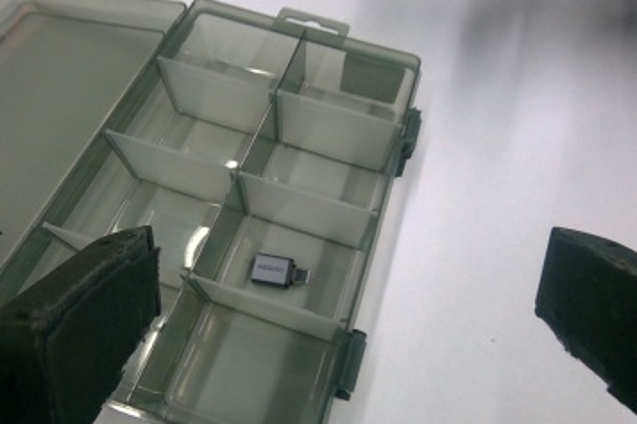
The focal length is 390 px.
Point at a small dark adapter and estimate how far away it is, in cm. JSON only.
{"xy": [274, 269], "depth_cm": 18.8}
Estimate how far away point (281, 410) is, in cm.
16.8
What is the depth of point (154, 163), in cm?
18.6
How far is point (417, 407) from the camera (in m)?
0.174
